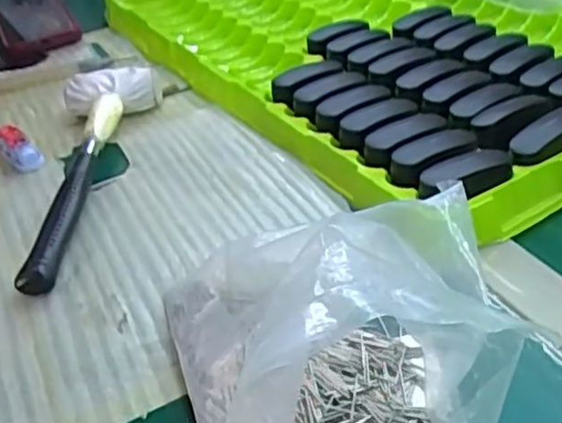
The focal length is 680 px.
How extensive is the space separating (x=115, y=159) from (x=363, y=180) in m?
0.214

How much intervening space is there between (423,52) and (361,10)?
0.646 feet

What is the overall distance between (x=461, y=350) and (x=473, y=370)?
1.1 cm

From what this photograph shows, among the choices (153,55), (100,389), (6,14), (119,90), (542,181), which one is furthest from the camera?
(6,14)

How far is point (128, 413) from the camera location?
0.352 metres

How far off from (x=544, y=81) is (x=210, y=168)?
0.261 meters

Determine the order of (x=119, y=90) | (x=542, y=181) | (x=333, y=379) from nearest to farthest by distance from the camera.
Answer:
(x=333, y=379)
(x=542, y=181)
(x=119, y=90)

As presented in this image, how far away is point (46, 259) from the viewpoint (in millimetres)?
442

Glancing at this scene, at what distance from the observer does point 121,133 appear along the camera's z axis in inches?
22.84

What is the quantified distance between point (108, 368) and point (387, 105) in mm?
259

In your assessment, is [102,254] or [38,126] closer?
[102,254]

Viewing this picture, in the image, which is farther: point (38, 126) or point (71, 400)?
point (38, 126)

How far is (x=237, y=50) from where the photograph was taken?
2.267 feet

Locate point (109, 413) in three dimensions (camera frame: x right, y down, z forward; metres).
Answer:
(-0.086, 0.103, 0.354)

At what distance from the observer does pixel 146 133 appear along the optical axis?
575mm

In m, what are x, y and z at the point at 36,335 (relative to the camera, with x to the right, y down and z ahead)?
(-0.142, 0.072, 0.410)

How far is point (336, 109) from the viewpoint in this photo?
1.594ft

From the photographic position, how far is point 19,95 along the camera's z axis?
0.673 metres

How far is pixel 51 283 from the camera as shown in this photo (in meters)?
0.436

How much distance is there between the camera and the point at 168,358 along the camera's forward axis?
37.4 centimetres

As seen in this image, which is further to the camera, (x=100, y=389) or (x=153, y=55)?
(x=153, y=55)

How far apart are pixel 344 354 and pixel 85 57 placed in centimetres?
50.1

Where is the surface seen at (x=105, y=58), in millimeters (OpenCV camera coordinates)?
(-181, -159, 722)
